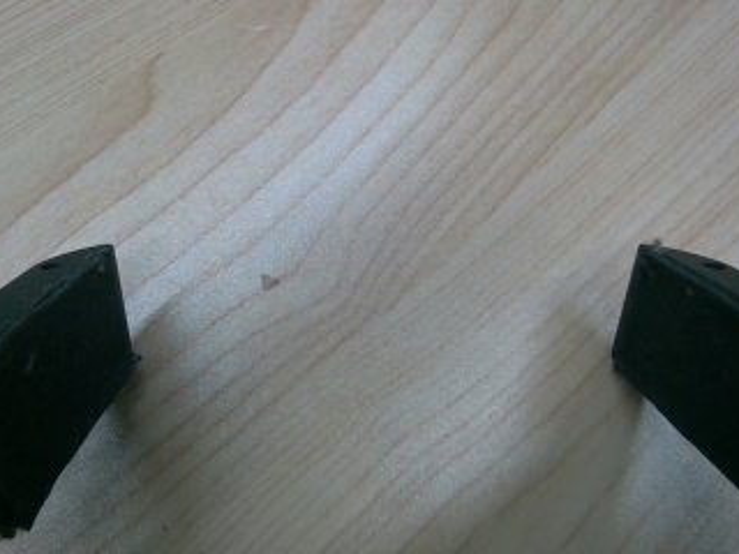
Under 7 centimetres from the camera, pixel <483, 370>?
No
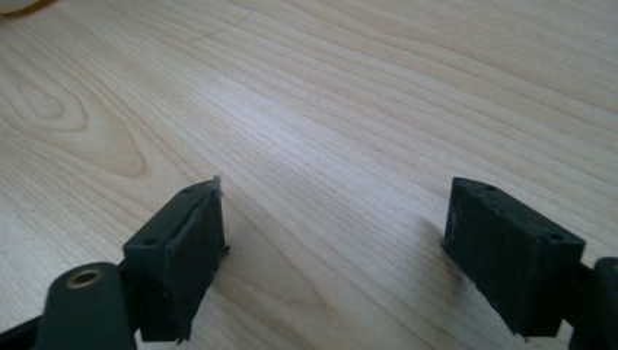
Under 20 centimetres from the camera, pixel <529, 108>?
Yes
